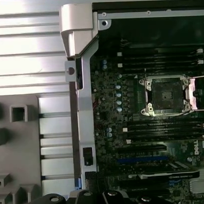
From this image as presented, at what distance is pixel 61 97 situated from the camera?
1.237 ft

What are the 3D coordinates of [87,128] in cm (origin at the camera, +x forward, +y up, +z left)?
(21.1, -2.8, 1.5)

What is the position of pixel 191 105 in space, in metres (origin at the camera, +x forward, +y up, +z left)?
(0.373, -0.006, -0.163)

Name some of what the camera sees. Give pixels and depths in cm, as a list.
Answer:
- empty socket [165,96]: 37.5 cm

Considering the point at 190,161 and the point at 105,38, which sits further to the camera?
the point at 190,161

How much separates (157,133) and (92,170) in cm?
19.7

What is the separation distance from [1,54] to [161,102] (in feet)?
1.05

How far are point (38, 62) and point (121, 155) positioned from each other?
23.7cm

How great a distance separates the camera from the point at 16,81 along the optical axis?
36.9 centimetres

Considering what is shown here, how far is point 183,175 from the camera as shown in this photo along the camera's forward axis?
0.30 m

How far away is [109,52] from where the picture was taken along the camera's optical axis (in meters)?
0.36

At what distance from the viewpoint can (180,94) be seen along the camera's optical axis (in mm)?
378

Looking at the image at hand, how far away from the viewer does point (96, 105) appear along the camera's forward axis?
14.23 inches

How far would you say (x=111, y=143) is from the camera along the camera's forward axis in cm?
36.4

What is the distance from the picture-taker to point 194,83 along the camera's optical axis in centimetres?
37.0

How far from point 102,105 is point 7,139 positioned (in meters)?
0.19

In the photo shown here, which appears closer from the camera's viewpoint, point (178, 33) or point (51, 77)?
point (178, 33)

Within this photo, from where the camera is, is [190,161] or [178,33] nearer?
[178,33]
